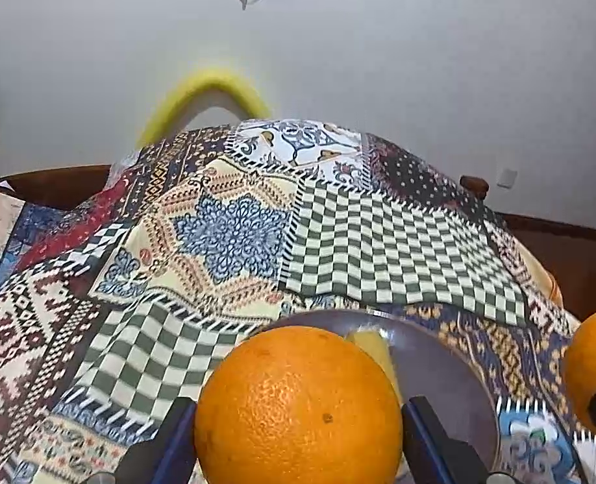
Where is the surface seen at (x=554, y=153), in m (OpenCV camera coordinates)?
(1.174, -0.457, 1.549)

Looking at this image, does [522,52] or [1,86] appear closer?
[1,86]

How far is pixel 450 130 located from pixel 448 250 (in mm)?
1203

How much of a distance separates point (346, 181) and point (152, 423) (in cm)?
39.2

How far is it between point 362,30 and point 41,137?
120.4 centimetres

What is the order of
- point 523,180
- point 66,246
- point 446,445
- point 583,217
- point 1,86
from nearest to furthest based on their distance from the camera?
point 446,445
point 66,246
point 1,86
point 523,180
point 583,217

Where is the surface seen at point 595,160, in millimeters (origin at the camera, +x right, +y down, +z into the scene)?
(1468, -474, 1572)

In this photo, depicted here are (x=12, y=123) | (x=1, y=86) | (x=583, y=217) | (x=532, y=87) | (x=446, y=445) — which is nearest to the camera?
(x=446, y=445)

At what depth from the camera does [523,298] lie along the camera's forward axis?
393 mm

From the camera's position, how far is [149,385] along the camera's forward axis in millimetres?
245

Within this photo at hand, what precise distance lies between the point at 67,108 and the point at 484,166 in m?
1.661

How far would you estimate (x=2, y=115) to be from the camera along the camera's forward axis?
1.157m

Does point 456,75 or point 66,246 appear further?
point 456,75

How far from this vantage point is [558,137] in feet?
4.914

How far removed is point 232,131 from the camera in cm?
58.1

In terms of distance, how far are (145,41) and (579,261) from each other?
6.967 ft

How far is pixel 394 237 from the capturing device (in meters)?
0.458

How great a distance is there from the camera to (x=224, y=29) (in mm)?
1168

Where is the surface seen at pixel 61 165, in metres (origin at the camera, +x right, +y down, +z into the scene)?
(-0.904, -0.328, 1.332)

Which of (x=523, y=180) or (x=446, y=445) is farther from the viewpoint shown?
(x=523, y=180)

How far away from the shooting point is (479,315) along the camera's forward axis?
0.361 meters

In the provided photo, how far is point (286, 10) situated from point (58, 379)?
1.264 metres

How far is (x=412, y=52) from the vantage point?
4.166 ft
